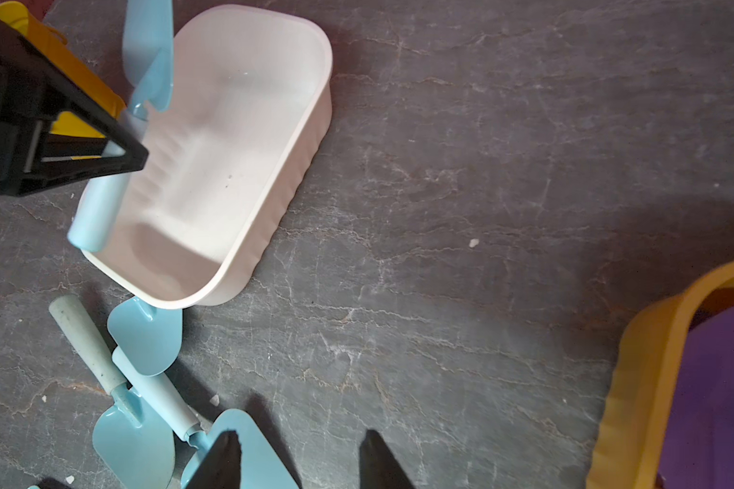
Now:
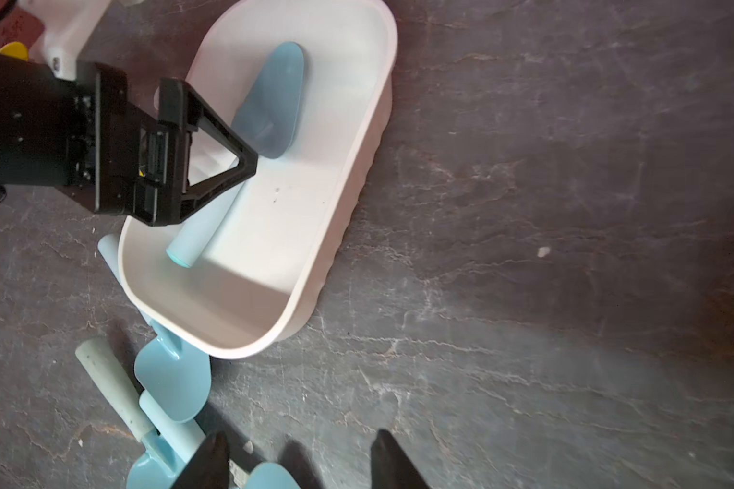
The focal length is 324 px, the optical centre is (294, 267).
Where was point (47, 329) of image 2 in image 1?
[14, 288]
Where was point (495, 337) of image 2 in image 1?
[432, 309]
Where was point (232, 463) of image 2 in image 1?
[198, 415]
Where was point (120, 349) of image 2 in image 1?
[93, 310]
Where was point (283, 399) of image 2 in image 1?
[250, 357]
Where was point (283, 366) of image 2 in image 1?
[253, 329]
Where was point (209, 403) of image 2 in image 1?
[179, 360]
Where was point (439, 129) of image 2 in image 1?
[401, 136]
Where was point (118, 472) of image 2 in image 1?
[83, 426]
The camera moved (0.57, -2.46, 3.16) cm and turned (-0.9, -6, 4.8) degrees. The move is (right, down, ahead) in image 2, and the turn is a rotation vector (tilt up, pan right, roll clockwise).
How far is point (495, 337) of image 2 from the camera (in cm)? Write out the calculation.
Same point in image 1: (432, 309)
Lens distortion: small
With the camera's turn undone = (432, 309) rotated by (0.9, 6, -4.8) degrees = (477, 292)
Shift in y = 292 - 337 = -45 px
Pixels from centre = 292 - 267 = 25 px
Depth = (focal length × move down - pixels from centre × move ahead) / shift = (324 × (-2.46) - 25 × 3.16) / (-45) = (-797.04 - 79) / (-45) = -876.04 / (-45) = 19.5 cm
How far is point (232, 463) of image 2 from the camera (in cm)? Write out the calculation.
Same point in image 1: (198, 415)
Lens distortion: small, but non-square pixels can throw off triangulation
Estimated depth ≈ 25.4 cm
